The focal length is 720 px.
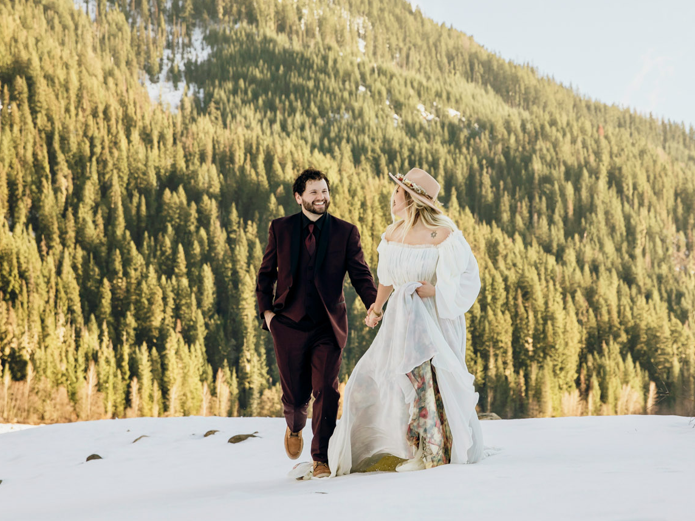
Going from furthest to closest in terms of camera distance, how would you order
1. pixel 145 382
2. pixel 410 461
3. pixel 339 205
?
pixel 339 205 > pixel 145 382 > pixel 410 461

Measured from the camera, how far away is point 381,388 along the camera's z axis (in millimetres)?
6004

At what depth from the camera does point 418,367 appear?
5.92m

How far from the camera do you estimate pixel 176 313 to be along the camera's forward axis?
69225 mm

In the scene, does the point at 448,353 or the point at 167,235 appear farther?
the point at 167,235

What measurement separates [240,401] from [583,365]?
33199 mm

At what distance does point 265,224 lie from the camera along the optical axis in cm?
7937

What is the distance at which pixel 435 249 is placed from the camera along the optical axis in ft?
20.0

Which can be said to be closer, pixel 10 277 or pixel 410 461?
pixel 410 461

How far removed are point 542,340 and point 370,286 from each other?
2486 inches

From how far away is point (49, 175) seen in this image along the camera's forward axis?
80971 mm

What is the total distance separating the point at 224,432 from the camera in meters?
11.0

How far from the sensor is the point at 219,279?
241 feet

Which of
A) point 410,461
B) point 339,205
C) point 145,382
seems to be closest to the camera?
point 410,461

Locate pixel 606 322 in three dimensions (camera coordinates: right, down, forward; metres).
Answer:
(27.26, 6.48, 73.70)

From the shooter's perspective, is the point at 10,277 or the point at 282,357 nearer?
the point at 282,357

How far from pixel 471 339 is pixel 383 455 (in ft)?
198

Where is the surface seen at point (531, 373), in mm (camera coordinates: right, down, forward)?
(16972, 10385, 65152)

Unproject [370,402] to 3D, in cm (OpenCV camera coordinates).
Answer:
(20, 120, 607)

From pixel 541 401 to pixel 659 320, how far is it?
2096 cm

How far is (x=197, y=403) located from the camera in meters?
63.0

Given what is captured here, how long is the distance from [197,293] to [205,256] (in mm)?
4961

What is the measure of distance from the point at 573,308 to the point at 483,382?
52.0 feet
